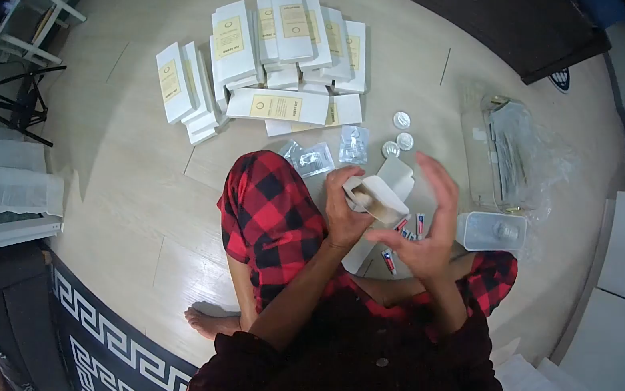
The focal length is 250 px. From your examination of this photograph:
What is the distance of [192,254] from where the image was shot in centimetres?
50.2

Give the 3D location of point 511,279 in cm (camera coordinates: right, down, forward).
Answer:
(44.0, 17.3, 38.2)

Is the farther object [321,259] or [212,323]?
[212,323]

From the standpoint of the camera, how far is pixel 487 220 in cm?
49.1

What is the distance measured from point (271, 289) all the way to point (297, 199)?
0.157 meters

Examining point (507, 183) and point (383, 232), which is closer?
point (383, 232)

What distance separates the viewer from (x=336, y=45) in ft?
1.433

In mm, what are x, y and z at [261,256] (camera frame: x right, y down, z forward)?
(-81, 96, 376)

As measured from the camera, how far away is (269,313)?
339 mm

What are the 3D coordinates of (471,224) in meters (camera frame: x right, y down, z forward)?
(0.362, 0.058, 0.472)

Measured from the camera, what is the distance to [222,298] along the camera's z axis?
0.500 m

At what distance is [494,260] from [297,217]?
16.81 inches

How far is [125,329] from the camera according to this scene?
487 mm

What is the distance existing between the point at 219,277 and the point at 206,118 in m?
0.342

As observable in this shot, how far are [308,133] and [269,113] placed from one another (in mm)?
94

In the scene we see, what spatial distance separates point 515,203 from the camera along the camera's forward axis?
0.475 metres

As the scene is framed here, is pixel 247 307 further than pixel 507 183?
No

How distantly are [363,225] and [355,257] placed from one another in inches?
6.74

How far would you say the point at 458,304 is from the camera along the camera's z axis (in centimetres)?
25.6

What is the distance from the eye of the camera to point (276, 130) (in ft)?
1.572

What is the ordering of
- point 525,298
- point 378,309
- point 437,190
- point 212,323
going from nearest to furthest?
point 437,190 → point 378,309 → point 212,323 → point 525,298

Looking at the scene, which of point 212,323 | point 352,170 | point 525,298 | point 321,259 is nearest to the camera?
point 352,170

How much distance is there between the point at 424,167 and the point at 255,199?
0.269 metres
